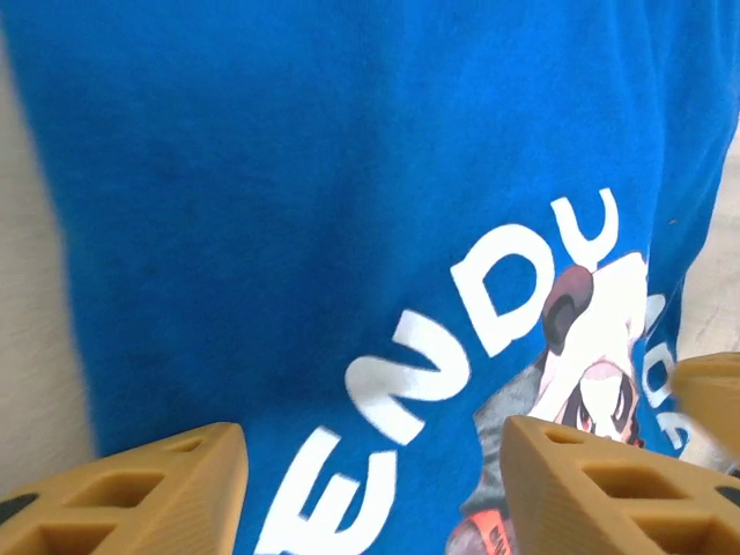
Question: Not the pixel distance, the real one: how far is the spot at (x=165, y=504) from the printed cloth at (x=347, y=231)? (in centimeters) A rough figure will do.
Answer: about 6 cm

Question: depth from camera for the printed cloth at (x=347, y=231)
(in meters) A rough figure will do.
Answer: about 0.10 m

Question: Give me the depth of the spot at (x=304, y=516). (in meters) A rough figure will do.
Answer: about 0.10 m

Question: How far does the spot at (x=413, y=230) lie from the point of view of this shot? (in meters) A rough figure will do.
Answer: about 0.11 m

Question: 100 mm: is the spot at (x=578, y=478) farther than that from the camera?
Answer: no

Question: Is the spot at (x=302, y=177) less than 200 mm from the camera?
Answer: yes

